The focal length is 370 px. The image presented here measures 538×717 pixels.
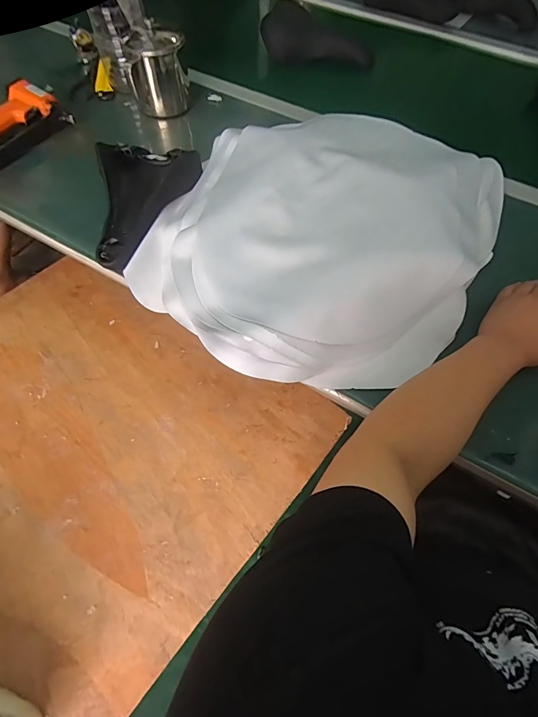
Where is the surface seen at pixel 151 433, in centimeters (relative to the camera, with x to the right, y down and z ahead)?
(-23.3, 14.9, 73.2)

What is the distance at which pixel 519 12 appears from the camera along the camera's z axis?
972 mm

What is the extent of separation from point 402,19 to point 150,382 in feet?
3.898

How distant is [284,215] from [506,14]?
3.585 feet

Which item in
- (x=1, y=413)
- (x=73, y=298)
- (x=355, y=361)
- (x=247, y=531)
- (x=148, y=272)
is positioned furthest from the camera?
(x=73, y=298)

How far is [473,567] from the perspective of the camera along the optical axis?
0.458 meters

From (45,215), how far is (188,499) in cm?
60.7

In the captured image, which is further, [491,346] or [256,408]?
[256,408]

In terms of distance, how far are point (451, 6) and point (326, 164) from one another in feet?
3.003

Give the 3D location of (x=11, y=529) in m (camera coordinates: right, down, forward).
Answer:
(-0.447, 0.297, 0.641)

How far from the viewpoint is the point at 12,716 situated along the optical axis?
501 millimetres

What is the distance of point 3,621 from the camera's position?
581mm

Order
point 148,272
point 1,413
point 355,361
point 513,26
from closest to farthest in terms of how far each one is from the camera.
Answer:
point 355,361 < point 148,272 < point 1,413 < point 513,26

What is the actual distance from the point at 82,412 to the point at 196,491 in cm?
28.5

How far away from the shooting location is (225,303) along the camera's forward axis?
42.9 cm

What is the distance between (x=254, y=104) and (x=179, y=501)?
2.629 ft

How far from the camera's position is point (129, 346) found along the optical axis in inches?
32.45

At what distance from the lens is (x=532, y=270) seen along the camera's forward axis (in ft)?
1.942

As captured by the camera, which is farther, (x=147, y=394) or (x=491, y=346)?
(x=147, y=394)

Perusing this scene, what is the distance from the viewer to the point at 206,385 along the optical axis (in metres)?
0.781

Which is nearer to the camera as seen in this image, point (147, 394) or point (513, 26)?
point (147, 394)

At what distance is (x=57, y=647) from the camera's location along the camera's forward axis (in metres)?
0.567

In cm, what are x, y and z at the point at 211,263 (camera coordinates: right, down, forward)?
(-7.2, -11.8, 45.6)
